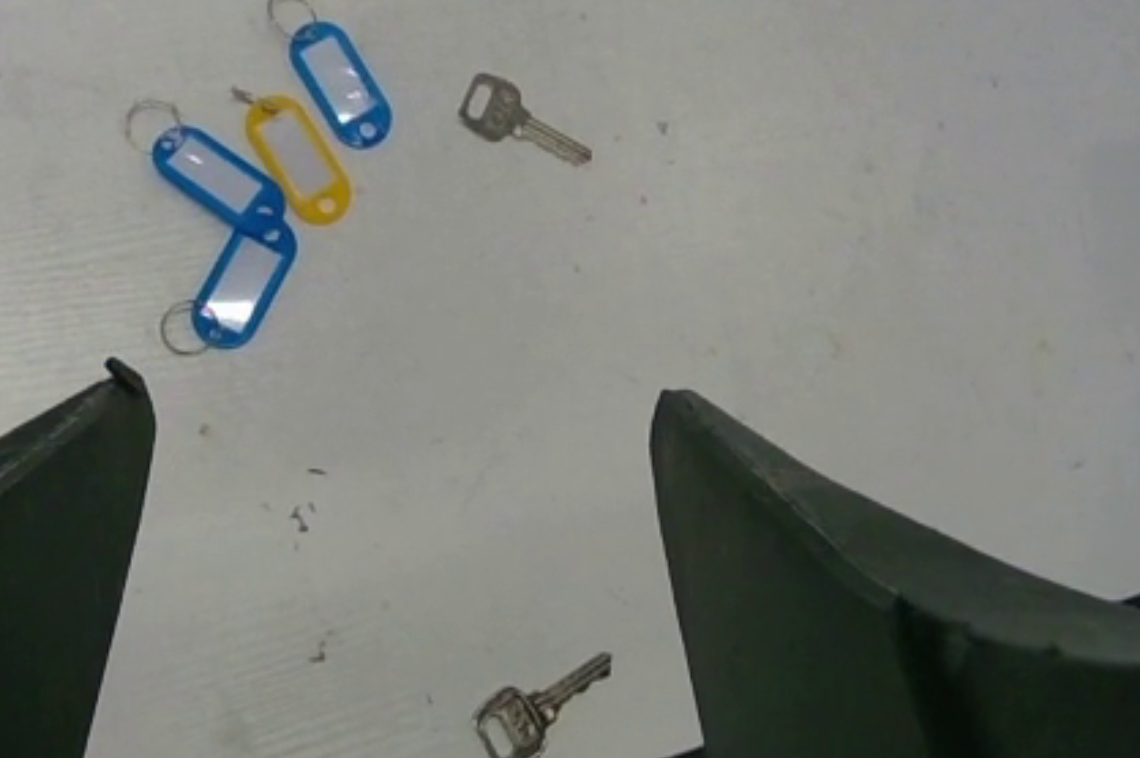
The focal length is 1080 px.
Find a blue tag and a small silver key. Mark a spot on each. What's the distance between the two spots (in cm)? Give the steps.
Blue tag: pixel (331, 66), depth ≈ 37.9 cm
Small silver key: pixel (500, 121), depth ≈ 39.3 cm
Offset across the image ≈ 6.3 cm
Depth offset = 39.3 - 37.9 = 1.4 cm
Total distance = sqrt(offset across the image^2 + depth offset^2) = sqrt(6.3^2 + 1.4^2) = 6.5 cm
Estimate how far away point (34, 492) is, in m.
0.109
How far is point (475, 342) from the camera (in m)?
0.375
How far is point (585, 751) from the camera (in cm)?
35.9
